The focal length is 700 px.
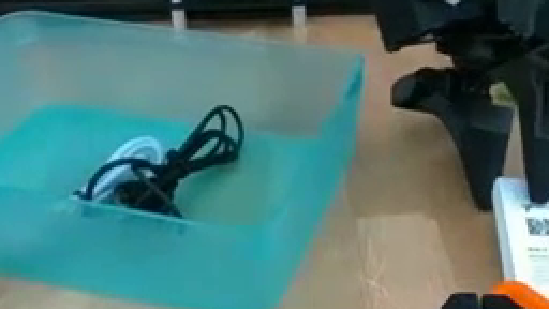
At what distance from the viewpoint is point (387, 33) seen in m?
0.404

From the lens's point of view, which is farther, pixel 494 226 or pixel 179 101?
pixel 179 101

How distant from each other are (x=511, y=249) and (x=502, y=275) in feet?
0.078

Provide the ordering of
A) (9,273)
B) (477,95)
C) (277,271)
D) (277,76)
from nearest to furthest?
1. (277,271)
2. (9,273)
3. (477,95)
4. (277,76)

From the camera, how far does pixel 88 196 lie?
38.7cm

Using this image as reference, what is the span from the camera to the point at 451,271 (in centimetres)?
36.8

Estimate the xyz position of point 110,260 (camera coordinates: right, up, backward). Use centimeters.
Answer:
(-7.7, -5.2, -35.0)

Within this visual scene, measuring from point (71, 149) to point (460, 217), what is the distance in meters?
0.261

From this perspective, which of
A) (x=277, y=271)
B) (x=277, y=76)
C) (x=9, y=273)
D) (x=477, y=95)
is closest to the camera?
(x=277, y=271)

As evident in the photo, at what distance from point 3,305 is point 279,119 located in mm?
207

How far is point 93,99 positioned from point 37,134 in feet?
0.148

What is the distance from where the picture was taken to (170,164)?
0.424 metres

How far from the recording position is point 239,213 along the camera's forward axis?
1.386 ft

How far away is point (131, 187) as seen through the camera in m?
0.395

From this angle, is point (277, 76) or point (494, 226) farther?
point (277, 76)

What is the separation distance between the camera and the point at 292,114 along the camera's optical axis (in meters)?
0.481

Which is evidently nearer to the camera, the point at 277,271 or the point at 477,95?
the point at 277,271

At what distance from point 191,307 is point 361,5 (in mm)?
403

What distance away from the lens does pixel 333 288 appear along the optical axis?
1.194 ft

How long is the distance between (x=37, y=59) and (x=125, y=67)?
6.3 centimetres

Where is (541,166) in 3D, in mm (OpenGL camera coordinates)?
(148, -6, -368)

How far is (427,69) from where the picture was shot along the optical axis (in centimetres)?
45.4

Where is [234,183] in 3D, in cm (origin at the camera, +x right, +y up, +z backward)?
(-2.3, -1.9, -44.9)
